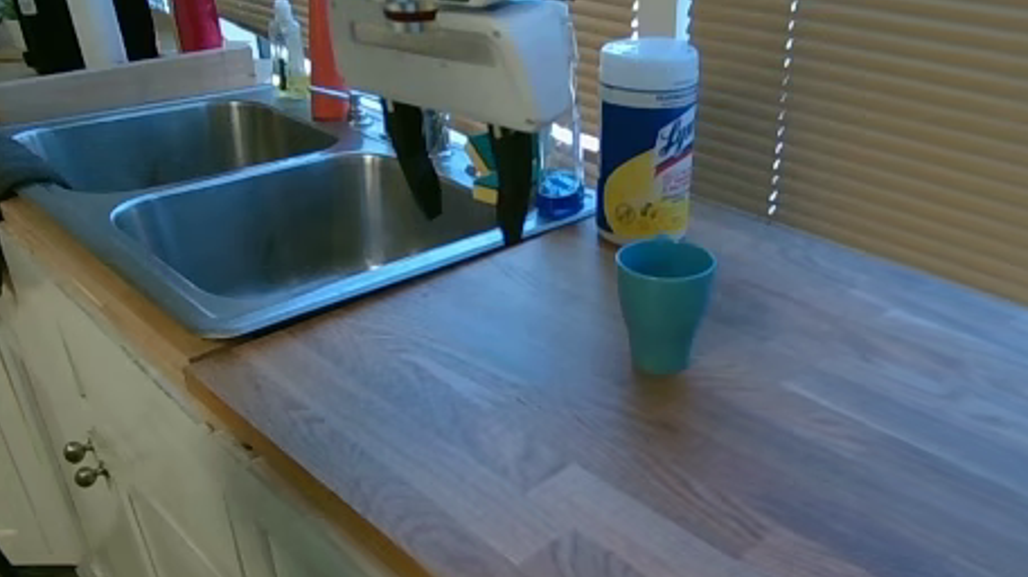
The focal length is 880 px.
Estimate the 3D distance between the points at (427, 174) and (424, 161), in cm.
1.1
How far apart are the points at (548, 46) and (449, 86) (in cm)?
8.2
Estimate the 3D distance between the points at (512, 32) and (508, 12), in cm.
1.2
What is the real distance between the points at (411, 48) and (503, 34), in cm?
9.8
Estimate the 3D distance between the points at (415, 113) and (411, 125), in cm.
0.9
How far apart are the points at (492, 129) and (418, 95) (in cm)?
6.4
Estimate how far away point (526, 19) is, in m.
0.522
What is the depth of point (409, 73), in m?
0.602
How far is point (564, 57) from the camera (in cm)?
54.8
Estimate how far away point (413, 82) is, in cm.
60.4
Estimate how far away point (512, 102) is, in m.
0.553
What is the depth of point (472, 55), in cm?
55.8
